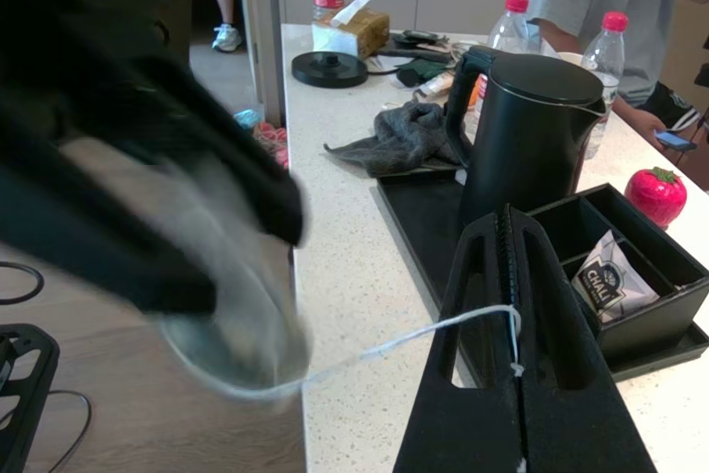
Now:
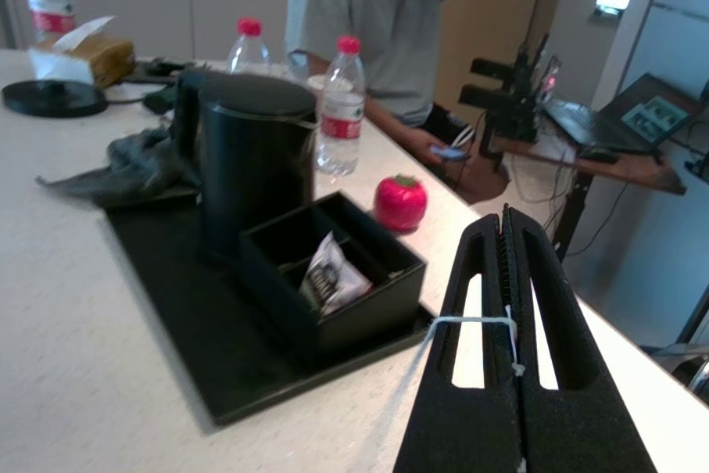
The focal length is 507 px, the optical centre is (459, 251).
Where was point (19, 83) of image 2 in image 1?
[303, 55]
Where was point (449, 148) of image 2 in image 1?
[667, 132]
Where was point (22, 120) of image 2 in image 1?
[305, 88]
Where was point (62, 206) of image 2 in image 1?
[343, 172]
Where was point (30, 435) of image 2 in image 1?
[342, 390]
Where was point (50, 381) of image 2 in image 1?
[351, 340]
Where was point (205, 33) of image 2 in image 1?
[428, 3]
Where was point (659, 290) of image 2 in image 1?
out of view
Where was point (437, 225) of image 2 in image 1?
[689, 226]
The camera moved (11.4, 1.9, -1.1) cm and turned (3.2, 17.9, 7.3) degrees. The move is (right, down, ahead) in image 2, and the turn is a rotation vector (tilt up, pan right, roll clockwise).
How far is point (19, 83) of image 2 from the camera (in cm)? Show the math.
In image 1: (303, 55)
Lens distortion: small
With the camera's turn undone = (303, 55) rotated by (-3.2, -17.9, -7.3) degrees = (83, 92)
Shift in x = 83 − 19 = 64 px
Pixels from centre = 83 − 459 = -376 px
Depth = (focal length × move right − pixels from centre × move ahead) / shift = (507 × 11.4 − (-376) × (-1.1)) / 64 = (5779.8 − 413.6) / 64 = 5366.2 / 64 = 83.8 cm
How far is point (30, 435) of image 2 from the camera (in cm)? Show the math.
In image 1: (342, 390)
Lens distortion: small
With the camera's turn undone = (342, 390) rotated by (-3.2, -17.9, -7.3) degrees = (177, 469)
Shift in x = 177 − 30 = 147 px
Pixels from centre = 177 − 459 = -282 px
Depth = (focal length × move right − pixels from centre × move ahead) / shift = (507 × 11.4 − (-282) × (-1.1)) / 147 = (5779.8 − 310.2) / 147 = 5469.6 / 147 = 37.2 cm
